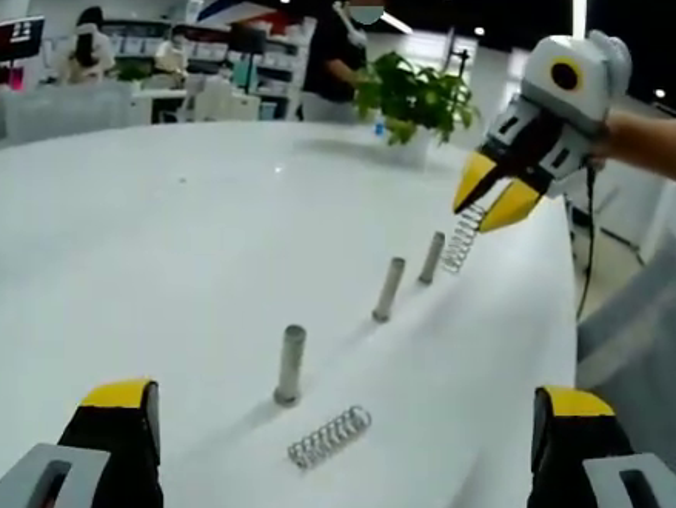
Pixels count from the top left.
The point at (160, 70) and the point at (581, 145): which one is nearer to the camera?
the point at (581, 145)

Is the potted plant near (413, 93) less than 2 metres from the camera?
yes

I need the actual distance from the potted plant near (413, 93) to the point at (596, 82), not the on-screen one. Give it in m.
about 0.735 metres

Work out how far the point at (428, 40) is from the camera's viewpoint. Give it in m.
about 4.227 metres

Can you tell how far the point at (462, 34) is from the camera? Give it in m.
about 3.803 metres

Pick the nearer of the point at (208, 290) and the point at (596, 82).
the point at (596, 82)

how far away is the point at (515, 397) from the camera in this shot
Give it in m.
about 0.211 metres

